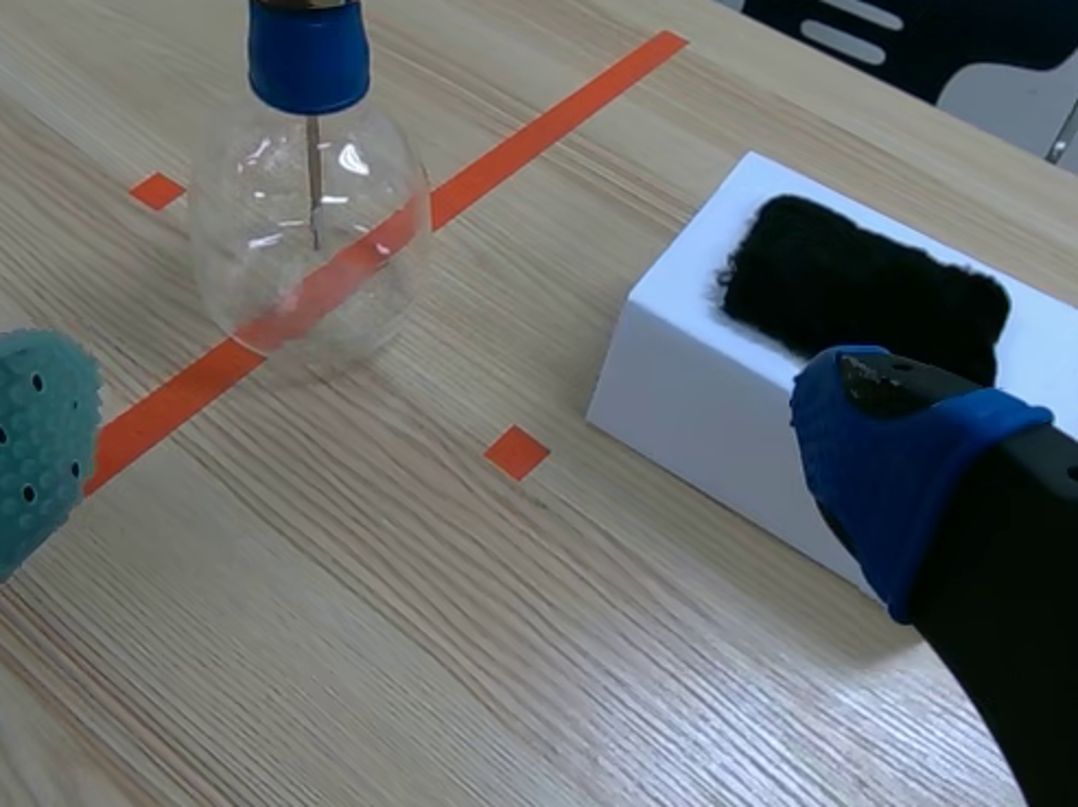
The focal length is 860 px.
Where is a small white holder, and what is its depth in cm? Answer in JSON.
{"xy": [692, 386], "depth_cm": 30.2}
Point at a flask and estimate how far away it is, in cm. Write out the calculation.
Pixel: (307, 195)
Endpoints: (206, 146), (409, 146)
Size in the image = 409 - 206 = 203 px
Physical size: about 7.3 cm
Depth = focal length * physical size / size in the image = 860 * 7.3 / 203 = 30.9 cm
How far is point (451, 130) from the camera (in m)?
0.46
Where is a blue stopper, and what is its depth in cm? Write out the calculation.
Pixel: (307, 53)
Endpoints: (250, 57), (368, 59)
Size in the image = sqrt((368 - 250)^2 + (59 - 57)^2) = 118 px
Physical size: about 3.7 cm
Depth = focal length * physical size / size in the image = 860 * 3.7 / 118 = 27.0 cm
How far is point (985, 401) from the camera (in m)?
0.09
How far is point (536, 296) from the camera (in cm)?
39.6
